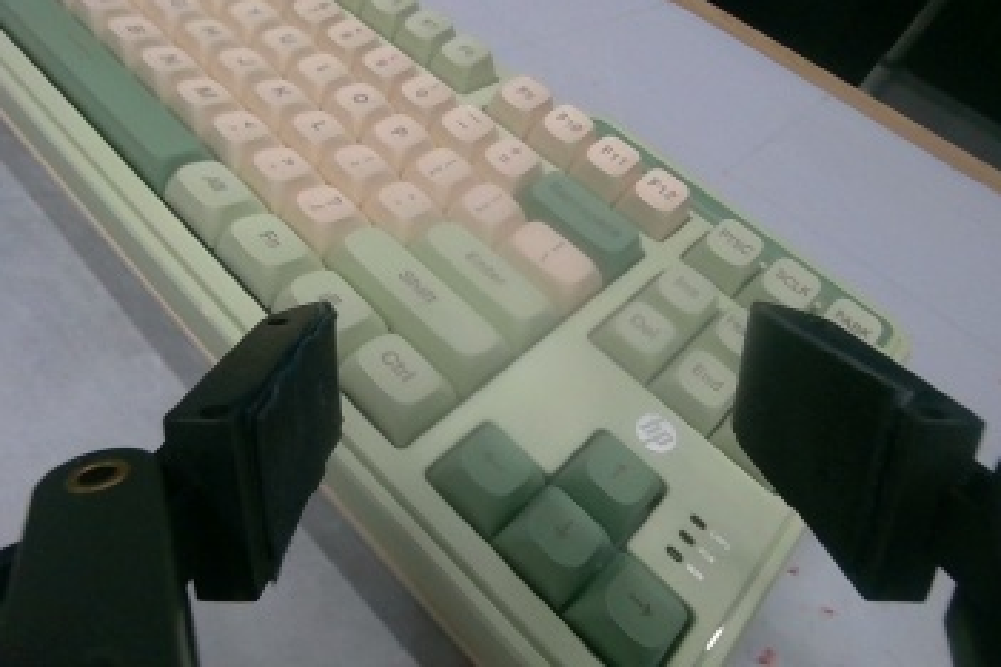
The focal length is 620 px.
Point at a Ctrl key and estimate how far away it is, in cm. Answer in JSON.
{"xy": [394, 389], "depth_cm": 13.2}
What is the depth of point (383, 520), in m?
0.13
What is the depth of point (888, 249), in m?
0.28
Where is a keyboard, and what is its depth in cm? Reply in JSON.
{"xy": [300, 146], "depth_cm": 17.7}
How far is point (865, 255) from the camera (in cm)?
26.8
